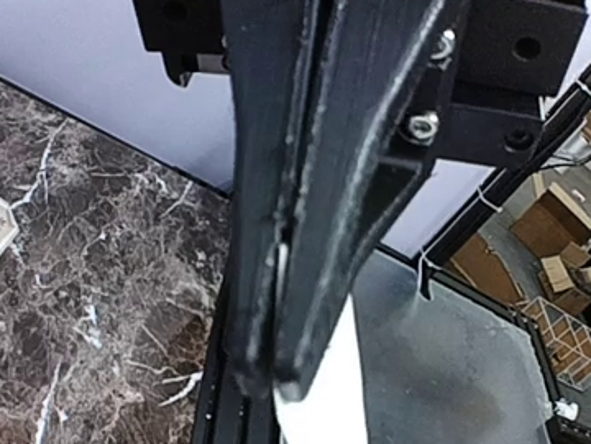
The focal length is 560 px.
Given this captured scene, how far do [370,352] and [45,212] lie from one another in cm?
37.6

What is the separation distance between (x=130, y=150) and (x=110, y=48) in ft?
0.428

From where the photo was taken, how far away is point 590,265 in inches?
132.26

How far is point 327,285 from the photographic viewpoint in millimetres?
72

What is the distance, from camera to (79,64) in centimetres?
65.6

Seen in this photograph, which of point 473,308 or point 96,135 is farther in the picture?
point 473,308

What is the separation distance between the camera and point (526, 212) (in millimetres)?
3500

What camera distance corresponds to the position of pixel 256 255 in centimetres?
7.3

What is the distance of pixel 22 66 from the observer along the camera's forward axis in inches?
25.88

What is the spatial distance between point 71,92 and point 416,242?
0.520 m

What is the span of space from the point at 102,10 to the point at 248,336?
653mm

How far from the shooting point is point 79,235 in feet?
1.675

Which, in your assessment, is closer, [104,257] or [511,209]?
[104,257]

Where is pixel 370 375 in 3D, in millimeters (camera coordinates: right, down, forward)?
(80, 166, 591)

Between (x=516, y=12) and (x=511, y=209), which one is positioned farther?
(x=511, y=209)

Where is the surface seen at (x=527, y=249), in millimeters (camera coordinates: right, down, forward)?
(1543, 172, 3532)

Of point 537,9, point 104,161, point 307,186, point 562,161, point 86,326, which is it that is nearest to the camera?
point 307,186

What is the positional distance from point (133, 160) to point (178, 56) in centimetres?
52.5

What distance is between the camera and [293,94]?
78mm

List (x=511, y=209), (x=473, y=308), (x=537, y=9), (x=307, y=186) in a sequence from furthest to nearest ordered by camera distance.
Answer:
(x=511, y=209) > (x=473, y=308) > (x=537, y=9) > (x=307, y=186)

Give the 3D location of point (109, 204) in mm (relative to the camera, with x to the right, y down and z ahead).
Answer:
(-193, -19, 564)

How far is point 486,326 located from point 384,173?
771 millimetres

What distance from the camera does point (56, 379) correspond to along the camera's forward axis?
392 mm
